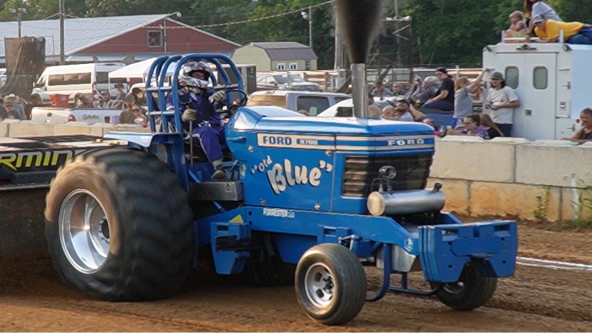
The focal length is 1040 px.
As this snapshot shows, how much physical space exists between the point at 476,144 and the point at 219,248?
586 centimetres

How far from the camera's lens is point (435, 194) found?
7.55 metres

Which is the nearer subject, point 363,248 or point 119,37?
point 363,248

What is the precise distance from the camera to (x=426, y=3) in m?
51.0

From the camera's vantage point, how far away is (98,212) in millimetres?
8430

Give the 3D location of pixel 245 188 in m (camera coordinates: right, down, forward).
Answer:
(-0.40, 0.17, 8.12)

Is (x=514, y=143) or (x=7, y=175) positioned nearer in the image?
(x=7, y=175)

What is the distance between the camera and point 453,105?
18.6 meters

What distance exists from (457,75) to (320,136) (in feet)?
41.2

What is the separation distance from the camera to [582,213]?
12023mm

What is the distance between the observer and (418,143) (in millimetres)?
7570

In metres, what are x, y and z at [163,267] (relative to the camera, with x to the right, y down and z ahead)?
(-0.99, 0.76, 7.80)

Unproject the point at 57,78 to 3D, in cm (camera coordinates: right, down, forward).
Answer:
(-975, -360, 4250)

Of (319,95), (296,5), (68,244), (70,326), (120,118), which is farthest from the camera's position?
(296,5)

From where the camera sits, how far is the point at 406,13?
4994 cm

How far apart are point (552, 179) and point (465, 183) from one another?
1316 mm

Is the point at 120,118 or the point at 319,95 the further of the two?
the point at 120,118

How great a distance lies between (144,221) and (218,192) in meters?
0.73

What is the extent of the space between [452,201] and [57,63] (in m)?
49.9

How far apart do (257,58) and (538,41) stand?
42990 millimetres

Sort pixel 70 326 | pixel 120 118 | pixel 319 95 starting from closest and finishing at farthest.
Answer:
pixel 70 326
pixel 319 95
pixel 120 118

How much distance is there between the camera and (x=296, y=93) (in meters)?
20.0

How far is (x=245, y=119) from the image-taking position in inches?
321
